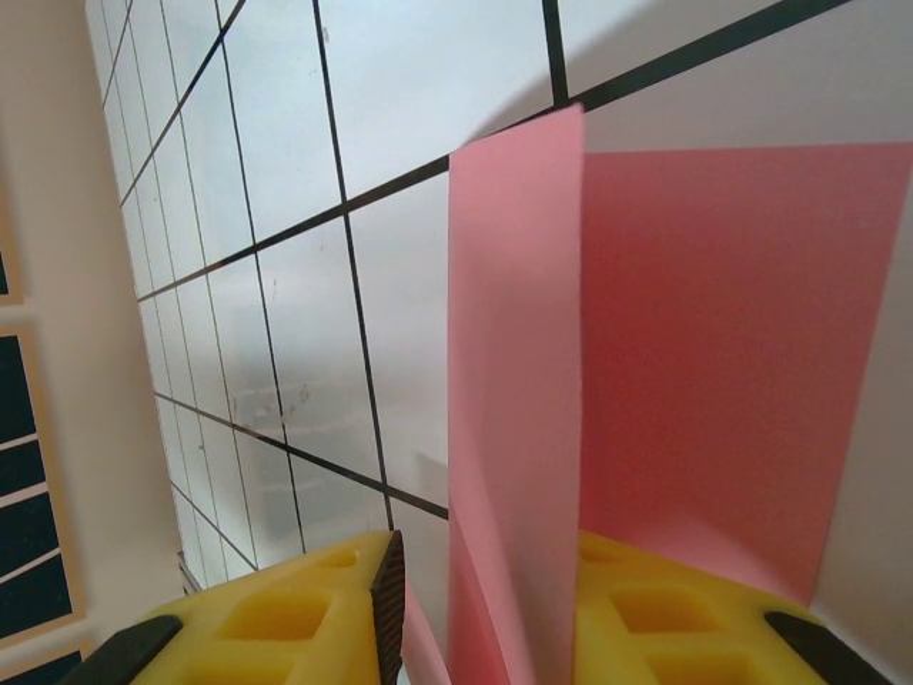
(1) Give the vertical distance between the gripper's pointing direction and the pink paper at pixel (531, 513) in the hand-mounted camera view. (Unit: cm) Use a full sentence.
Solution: According to the wrist camera, the pink paper at pixel (531, 513) sits relative to the claw's center line at 1.3 cm up.
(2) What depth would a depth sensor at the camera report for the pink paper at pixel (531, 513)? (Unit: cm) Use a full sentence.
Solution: The range from the camera to the pink paper at pixel (531, 513) is 8.3 cm.
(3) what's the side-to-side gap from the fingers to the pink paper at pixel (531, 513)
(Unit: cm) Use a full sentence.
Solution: To line the gripper up with the pink paper at pixel (531, 513), it needs to move 0.9 cm to the right.
